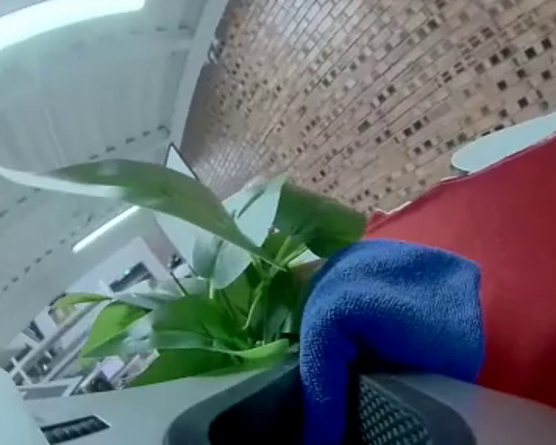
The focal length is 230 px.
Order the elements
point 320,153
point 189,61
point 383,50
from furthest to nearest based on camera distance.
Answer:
point 189,61, point 320,153, point 383,50

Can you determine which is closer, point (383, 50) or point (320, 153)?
point (383, 50)

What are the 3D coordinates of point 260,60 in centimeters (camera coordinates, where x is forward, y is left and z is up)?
(182.4, 19.2, 137.5)

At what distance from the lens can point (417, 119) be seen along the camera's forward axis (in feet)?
4.01

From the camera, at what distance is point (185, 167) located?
176.2cm

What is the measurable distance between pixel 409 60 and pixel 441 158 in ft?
2.06

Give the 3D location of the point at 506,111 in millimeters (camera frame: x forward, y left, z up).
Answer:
(837, -1175, 622)

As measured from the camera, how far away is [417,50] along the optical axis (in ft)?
3.36

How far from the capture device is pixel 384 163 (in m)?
1.53

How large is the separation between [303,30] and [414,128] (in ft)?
3.45

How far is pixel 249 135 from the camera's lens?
7.903 ft

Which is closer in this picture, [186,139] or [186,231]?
[186,231]

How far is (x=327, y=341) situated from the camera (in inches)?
3.19

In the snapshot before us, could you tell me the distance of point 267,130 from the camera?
2.19m

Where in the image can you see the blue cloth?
(391, 295)

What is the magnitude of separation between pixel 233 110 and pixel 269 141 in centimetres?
56.5

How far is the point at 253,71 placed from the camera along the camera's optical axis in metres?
1.93

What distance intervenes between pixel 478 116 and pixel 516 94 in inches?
9.42
